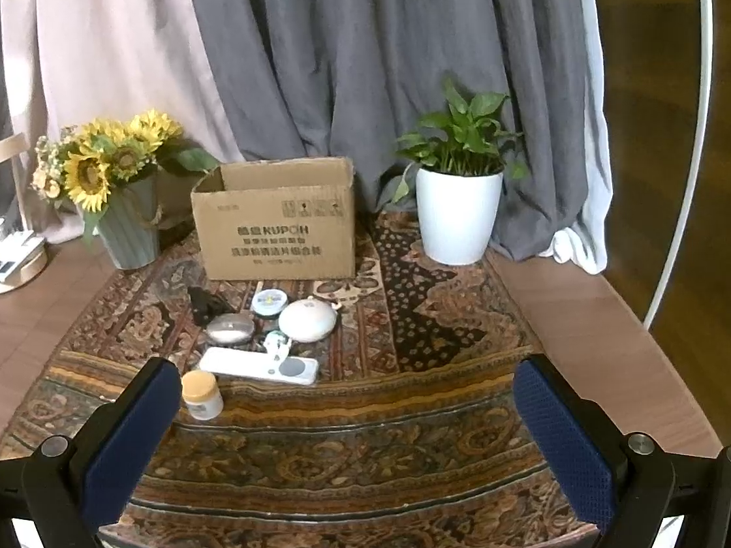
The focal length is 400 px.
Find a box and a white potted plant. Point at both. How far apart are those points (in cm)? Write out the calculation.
Box: at (265, 219), depth ≈ 55.2 cm
White potted plant: at (461, 148), depth ≈ 57.3 cm
Difference across the image ≈ 30.4 cm
Depth difference = 57.3 − 55.2 = 2.1 cm
Distance = √(difference across the image² + depth difference²) = √(30.4² + 2.1²) = 30.5 cm
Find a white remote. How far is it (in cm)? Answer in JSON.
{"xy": [221, 360], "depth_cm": 44.0}
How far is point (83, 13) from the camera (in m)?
0.56
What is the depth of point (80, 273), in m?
0.65
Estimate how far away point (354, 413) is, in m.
0.38
